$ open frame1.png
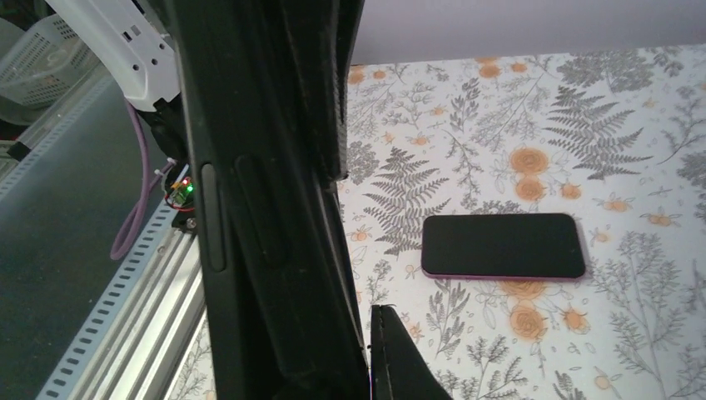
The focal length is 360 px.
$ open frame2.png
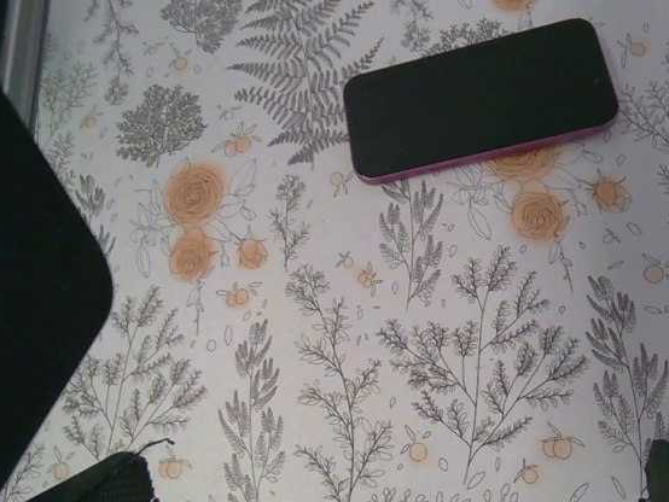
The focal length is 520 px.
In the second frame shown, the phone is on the right.
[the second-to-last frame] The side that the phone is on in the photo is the right.
